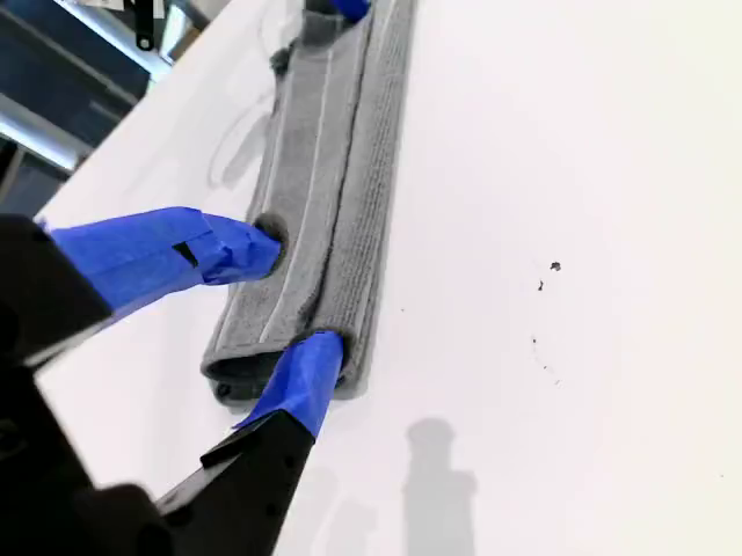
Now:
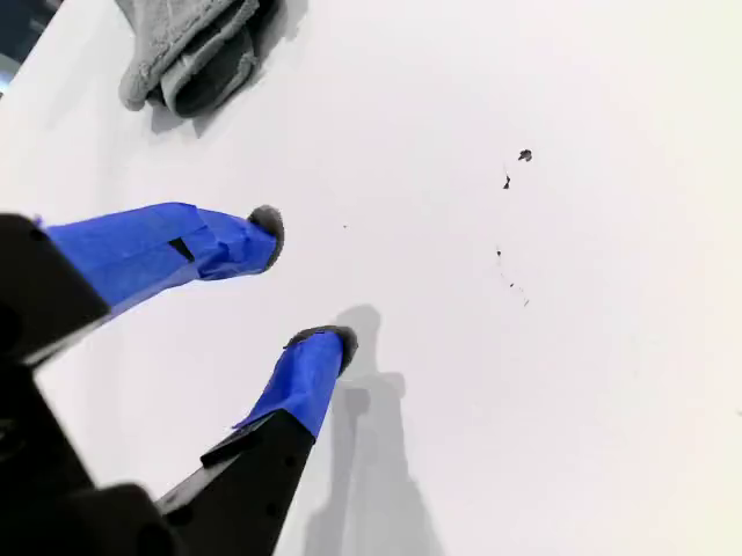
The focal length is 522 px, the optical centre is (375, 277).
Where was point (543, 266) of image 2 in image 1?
[570, 353]
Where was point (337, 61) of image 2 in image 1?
[400, 181]
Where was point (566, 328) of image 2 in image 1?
[589, 401]
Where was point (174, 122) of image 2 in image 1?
hidden
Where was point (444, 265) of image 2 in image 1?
[489, 348]
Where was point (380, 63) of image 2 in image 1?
[437, 186]
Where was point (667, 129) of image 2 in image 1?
[663, 255]
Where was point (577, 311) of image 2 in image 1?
[598, 388]
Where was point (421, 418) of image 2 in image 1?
[468, 473]
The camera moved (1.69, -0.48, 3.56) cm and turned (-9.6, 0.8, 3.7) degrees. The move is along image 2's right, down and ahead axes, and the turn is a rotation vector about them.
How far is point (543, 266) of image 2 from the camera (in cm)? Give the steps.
In image 1: (570, 353)
Lens distortion: small
Without the rotation = (570, 353) rotated by (9.6, -0.8, -3.7) degrees = (562, 253)
Disparity in x = 562 - 543 = 19 px
Pixels from centre = 562 - 375 = 187 px
Depth = (focal length · move right - pixels from centre · move ahead) / disparity = (522 · 1.69 - 187 · 3.56) / 19 = (882.18 - 665.72) / 19 = 216.46 / 19 = 11.4 cm
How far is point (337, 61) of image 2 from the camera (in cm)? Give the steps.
In image 1: (400, 181)
Lens distortion: small
Without the rotation = (400, 181) rotated by (9.6, -0.8, -3.7) degrees = (384, 86)
Disparity in x = 384 - 337 = 47 px
Pixels from centre = 384 - 375 = 9 px
Depth = (focal length · move right - pixels from centre · move ahead) / disparity = (522 · 1.69 - 9 · 3.56) / 47 = (882.18 - 32.04) / 47 = 850.14 / 47 = 18.1 cm
